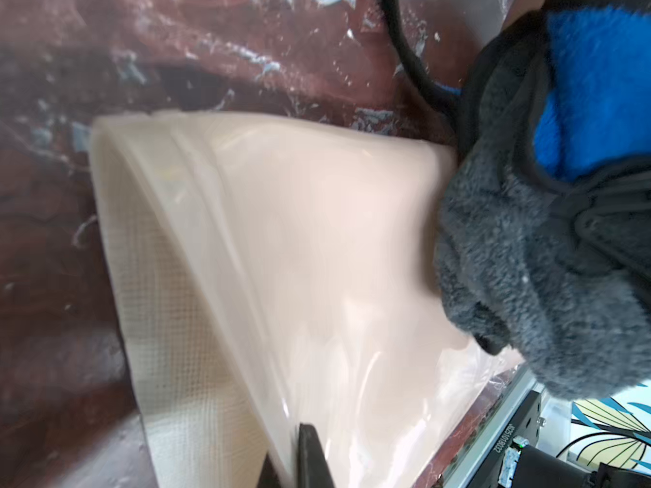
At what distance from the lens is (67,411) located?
0.280 ft

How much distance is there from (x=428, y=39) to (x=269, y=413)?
0.647 feet

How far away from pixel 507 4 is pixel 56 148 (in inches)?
11.96

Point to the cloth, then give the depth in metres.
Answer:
(535, 276), 0.127 metres

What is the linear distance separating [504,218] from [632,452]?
692 mm

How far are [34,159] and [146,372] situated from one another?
0.064m

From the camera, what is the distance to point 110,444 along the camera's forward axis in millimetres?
94

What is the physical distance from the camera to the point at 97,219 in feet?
0.285

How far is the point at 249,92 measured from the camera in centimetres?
11.7

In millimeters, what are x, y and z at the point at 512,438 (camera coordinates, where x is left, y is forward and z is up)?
(-194, 359, -192)

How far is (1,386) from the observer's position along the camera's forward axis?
0.075m

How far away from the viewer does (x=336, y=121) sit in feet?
0.485

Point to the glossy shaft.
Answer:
(308, 240)

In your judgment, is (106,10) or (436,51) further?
(436,51)

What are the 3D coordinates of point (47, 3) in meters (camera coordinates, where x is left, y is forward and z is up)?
(0.069, 0.075, 0.056)

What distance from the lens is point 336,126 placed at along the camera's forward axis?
0.486ft

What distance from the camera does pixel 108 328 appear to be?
0.091m

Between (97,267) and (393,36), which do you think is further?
(393,36)

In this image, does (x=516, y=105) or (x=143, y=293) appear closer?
(x=143, y=293)
